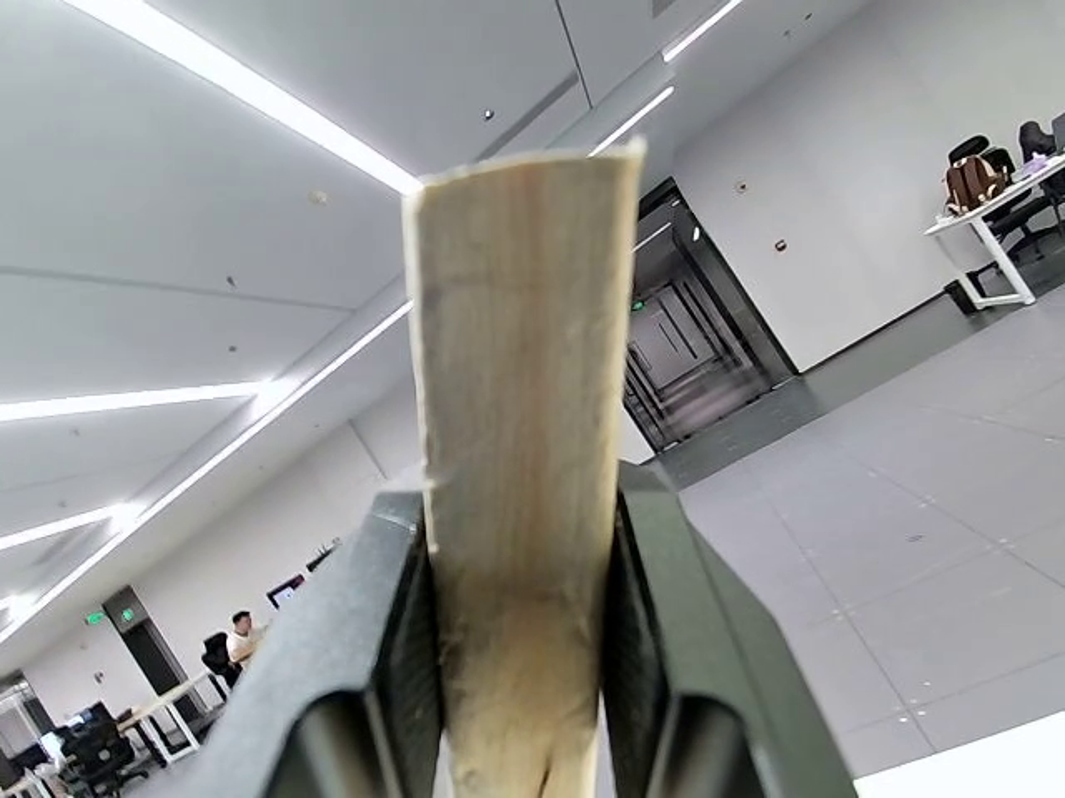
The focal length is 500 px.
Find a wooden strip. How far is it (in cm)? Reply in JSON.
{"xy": [520, 248], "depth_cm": 5.8}
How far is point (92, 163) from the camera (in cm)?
165.8
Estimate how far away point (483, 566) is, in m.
0.065
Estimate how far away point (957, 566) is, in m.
1.339
